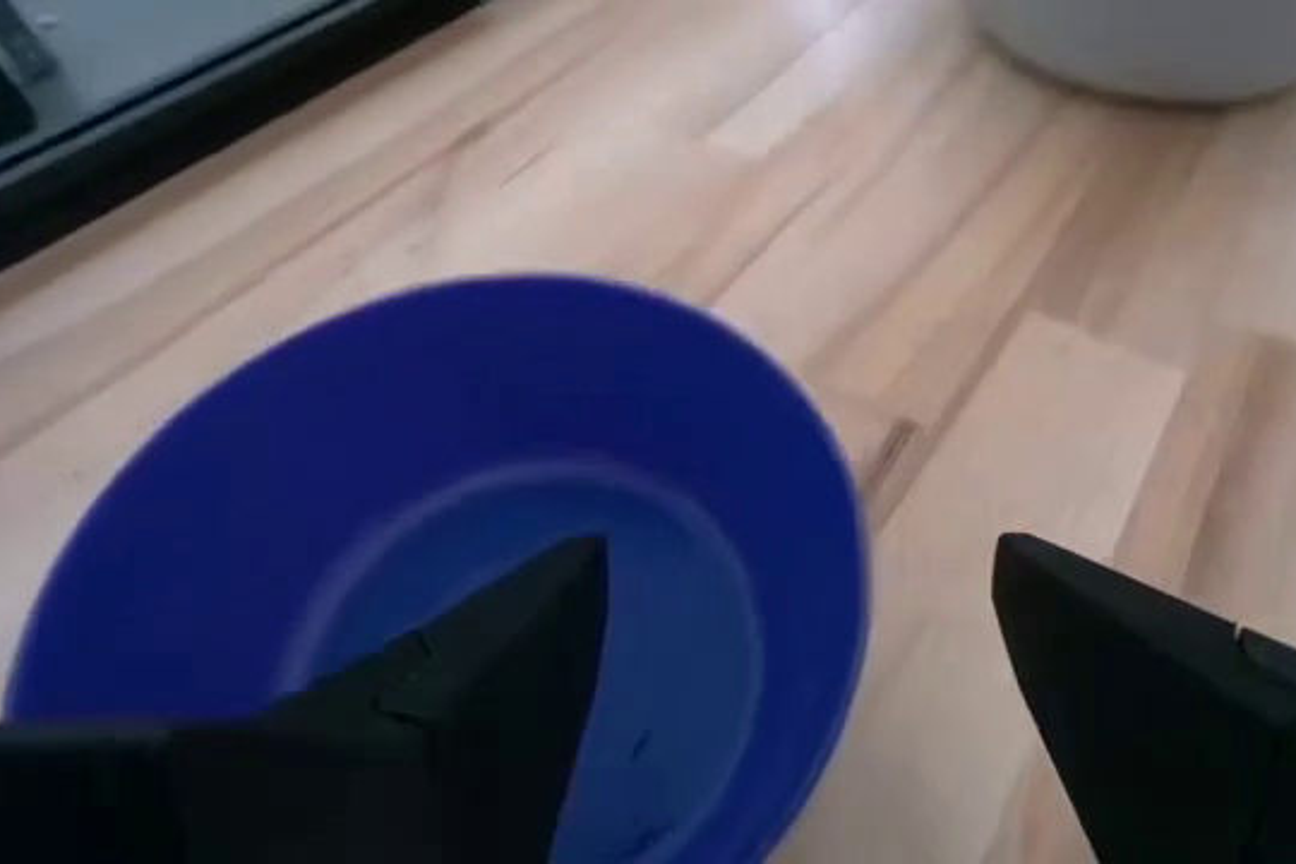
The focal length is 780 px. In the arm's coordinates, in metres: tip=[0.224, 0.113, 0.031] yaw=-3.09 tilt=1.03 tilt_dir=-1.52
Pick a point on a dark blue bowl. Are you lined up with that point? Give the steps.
Dark blue bowl: at (498, 416)
Going straight down, the gripper lands at: (800, 645)
Offset right in the picture ≈ -0.059 m
Offset up in the picture ≈ 0.050 m
Picture right, in the arm's axes = (cos(yaw), sin(yaw)) = (cos(-3.09), sin(-3.09)) = (-0.999, -0.052)
Picture up, in the arm's axes = (-sin(yaw), cos(yaw)) = (0.052, -0.999)
Move = offset right · picture right + offset up · picture up = -0.059 · (-0.999, -0.052) + 0.050 · (0.052, -0.999) = (0.062, -0.047) m
Goal = tip + move = (0.224, 0.113) + (0.062, -0.047) = (0.286, 0.066) m
Length of the move = √(0.062² + (-0.047)²) = 0.078 m
Lined up (within 0.02 m)? 0.078 ≥ 0.02, so no
